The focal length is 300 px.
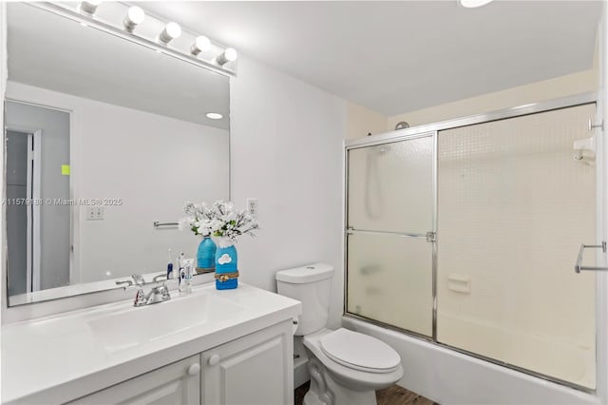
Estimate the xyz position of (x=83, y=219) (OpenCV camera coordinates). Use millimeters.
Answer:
(-955, 72, 1297)

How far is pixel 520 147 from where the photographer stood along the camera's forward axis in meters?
1.90

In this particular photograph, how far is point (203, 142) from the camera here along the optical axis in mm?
1701

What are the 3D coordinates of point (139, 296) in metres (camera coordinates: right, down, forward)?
(-0.73, 0.41, 1.32)

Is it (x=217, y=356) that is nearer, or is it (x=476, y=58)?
(x=217, y=356)

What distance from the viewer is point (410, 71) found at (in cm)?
205

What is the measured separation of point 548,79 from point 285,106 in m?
1.88

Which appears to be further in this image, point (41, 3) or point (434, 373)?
point (434, 373)

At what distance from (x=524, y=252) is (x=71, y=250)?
8.26 feet

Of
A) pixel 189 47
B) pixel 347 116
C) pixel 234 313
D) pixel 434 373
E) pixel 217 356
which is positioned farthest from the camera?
pixel 347 116

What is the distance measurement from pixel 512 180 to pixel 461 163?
0.32m

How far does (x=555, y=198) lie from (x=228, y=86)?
2084 millimetres

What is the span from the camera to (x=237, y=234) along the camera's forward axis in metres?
1.62

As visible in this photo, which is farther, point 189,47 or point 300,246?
point 300,246

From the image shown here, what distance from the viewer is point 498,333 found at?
2021 mm

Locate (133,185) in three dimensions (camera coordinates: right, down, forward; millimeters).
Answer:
(-815, -79, 1434)

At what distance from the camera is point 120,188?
1392 millimetres

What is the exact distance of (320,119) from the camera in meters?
2.37

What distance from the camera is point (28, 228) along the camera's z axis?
1.17 metres

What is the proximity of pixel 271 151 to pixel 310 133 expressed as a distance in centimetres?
43

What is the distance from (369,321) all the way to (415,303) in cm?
43

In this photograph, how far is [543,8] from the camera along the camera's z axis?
139 cm

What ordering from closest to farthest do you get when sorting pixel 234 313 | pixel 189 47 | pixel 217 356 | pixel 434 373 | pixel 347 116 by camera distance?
pixel 217 356
pixel 234 313
pixel 189 47
pixel 434 373
pixel 347 116
